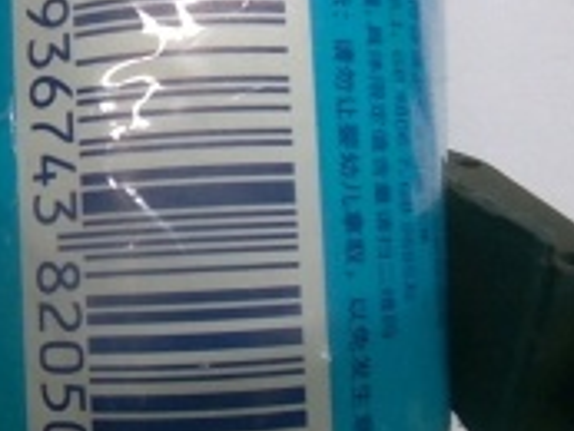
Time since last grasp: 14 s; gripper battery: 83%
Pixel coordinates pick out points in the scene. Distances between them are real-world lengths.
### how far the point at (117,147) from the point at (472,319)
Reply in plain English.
The distance of the point at (117,147) from the point at (472,319) is about 5.1 centimeters.

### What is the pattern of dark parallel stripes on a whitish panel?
It is a barcode.

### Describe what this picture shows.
A close-up of shiny blue packaging with a barcode and Chinese text, next to a dark object against a pale background.

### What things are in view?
A blue package with printing on it, a dark angular object and a pale surface.

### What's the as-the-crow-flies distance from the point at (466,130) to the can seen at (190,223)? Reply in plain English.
In the real scene, the point at (466,130) and the can seen at (190,223) are separated by 20.7 centimeters, point to point.

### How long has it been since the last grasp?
14 seconds

